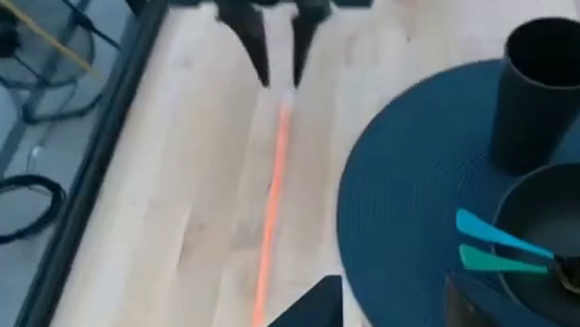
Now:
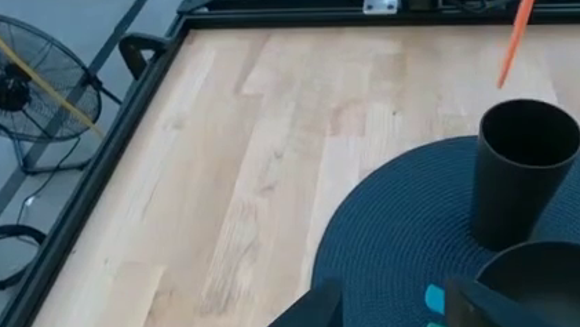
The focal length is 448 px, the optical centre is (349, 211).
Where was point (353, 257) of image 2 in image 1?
[376, 186]
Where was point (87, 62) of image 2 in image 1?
[74, 0]
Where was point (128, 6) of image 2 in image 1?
out of view
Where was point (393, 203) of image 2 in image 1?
[412, 131]
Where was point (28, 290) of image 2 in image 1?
[63, 233]
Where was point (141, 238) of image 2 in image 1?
[165, 178]
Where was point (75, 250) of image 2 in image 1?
[102, 193]
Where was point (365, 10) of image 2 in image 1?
out of view
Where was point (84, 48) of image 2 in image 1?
out of view
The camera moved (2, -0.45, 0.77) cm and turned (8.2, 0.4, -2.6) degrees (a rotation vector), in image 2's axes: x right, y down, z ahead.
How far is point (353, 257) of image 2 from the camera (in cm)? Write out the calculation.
Match in image 1: (376, 186)
Lens distortion: small
With the camera's turn undone = (376, 186) rotated by (-8.2, -0.4, 2.6) degrees = (373, 251)
Disparity in x = 373 - 353 = 20 px
Pixels from centre = 373 - 349 = 24 px
Depth = (focal length * move right - pixels from centre * move ahead) / disparity = (448 * 2 - 24 * 0.77) / 20 = (896 - 18.48) / 20 = 877.52 / 20 = 43.9 cm
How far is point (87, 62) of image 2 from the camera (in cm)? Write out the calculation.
Match in image 1: (74, 0)
Lens distortion: small
With the camera's turn undone = (74, 0) rotated by (-8.2, -0.4, 2.6) degrees = (93, 62)
Disparity in x = 93 - 87 = 6 px, too small to triangulate
Depth by eye ≈ 229.8 cm
